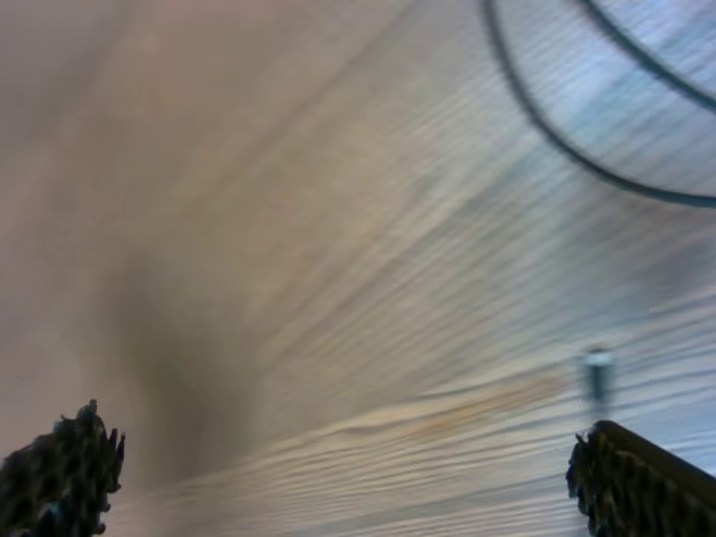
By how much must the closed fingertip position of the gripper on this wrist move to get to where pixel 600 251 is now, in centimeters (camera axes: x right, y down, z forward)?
(12.8, -4.3, 15.9)

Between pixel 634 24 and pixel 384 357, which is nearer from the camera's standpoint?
pixel 634 24

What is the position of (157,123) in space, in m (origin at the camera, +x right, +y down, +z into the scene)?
(-0.166, -0.120, 0.398)

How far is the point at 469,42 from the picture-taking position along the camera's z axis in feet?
0.878

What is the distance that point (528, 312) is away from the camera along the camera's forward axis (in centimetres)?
27.8

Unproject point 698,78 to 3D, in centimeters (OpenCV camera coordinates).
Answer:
(15.7, -8.8, 22.1)

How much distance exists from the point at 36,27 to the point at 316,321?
0.341m

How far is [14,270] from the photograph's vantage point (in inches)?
21.85

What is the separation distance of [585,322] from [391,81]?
180 millimetres

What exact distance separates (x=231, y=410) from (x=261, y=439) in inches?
1.44

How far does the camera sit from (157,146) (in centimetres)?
40.3

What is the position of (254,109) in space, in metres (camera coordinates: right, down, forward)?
(-0.075, -0.114, 0.348)

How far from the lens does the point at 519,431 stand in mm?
294

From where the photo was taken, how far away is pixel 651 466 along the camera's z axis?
7.5 cm

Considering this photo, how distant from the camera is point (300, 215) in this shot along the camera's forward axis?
0.345 m

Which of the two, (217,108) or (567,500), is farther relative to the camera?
(217,108)

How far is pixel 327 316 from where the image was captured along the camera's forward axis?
13.72 inches

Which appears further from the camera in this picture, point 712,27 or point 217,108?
point 217,108

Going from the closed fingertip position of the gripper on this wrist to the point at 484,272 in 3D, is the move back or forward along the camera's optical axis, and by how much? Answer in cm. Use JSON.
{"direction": "forward", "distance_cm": 19.2}

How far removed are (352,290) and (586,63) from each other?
0.192 m

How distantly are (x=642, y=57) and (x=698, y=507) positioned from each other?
23.0 centimetres

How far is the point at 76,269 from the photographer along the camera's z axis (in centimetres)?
49.2

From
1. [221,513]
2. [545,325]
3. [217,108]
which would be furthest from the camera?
[221,513]

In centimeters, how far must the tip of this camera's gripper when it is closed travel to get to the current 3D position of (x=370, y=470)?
28.4

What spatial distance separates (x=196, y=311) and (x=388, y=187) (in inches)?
8.30

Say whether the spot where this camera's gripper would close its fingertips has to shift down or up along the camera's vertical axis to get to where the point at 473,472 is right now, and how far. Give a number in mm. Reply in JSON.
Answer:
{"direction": "down", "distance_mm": 98}

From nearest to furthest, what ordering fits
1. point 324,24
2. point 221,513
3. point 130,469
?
point 324,24 < point 221,513 < point 130,469
